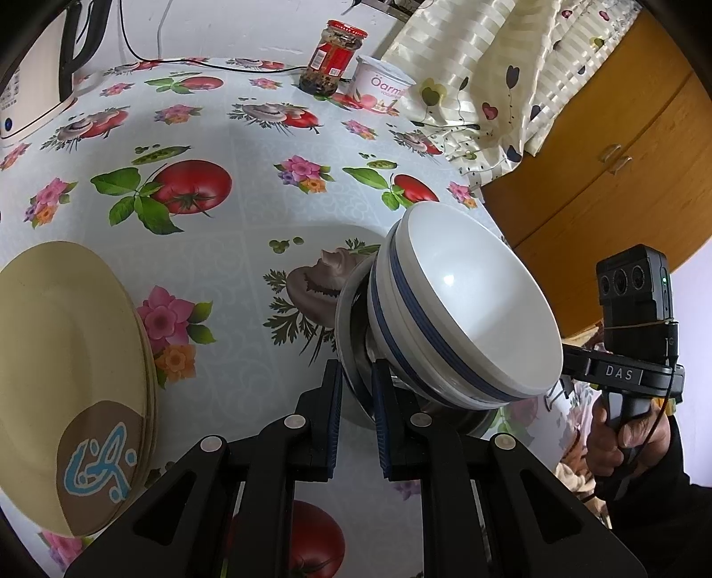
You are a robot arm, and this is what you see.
Is the shallow metal dish at x=351, y=355 nearer the camera than point x=406, y=191 is? True or false? True.
Could you check if point x=530, y=181 is closer to the camera than 490 mm? True or false? False.
How far does the camera sit from point x=403, y=466 in mm? 64 mm or so.
Given point x=418, y=488 and point x=315, y=102, return the one farther from the camera. I think point x=315, y=102.
Determine whether point x=359, y=328 is positioned at a distance of less than 60 mm from the camera. True or false? False.
What's the range from the camera to point x=415, y=487 in mm? Depth: 143 mm.
